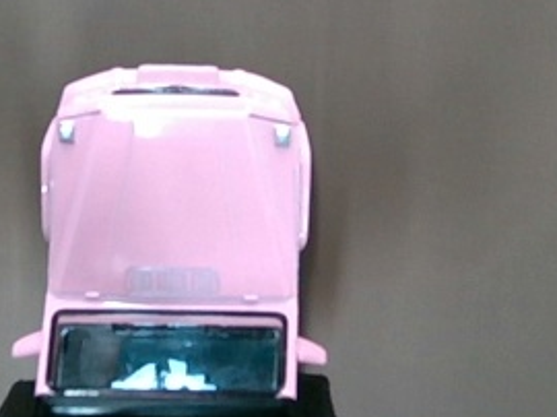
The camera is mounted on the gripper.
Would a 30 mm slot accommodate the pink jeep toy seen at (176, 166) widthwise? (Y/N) N
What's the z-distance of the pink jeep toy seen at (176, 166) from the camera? 0.145 m
